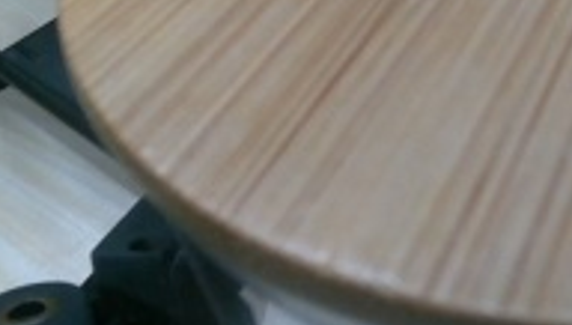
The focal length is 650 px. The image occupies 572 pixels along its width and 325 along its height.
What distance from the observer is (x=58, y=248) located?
25.0 centimetres

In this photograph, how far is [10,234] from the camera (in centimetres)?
25.6

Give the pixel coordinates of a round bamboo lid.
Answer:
(561, 55)

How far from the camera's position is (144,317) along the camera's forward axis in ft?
0.268

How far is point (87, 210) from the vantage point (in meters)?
0.258

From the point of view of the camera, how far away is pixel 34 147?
0.917 ft

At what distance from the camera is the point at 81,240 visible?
9.88 inches

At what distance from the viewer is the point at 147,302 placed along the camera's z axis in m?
0.081
